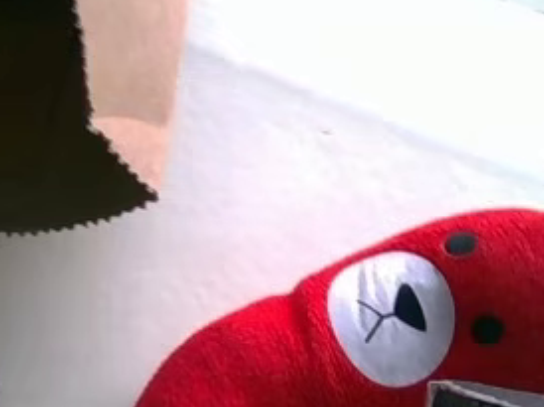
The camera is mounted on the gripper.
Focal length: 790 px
How far into the scene is the surface at (284, 147), counting from the camera? I need it in m. Round it. Format: JSON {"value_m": 0.19}
Estimate the extra distance from the camera to the surface at (425, 139) compared with the surface at (243, 330). I need it in m. Round it. Format: JSON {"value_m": 0.05}
Between the surface at (505, 24) and the surface at (308, 318), which is nearer the lens? Format: JSON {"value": "surface at (308, 318)"}
Give me the range from the camera to the surface at (245, 157). I need it in m. Round it. Format: JSON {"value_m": 0.19}
depth from camera for the surface at (165, 346)
I need it in m. Round it. Format: JSON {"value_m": 0.16}
Let me check the distance from the surface at (284, 147) to the surface at (308, 318). I need it in m. Round it. Format: JSON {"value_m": 0.05}
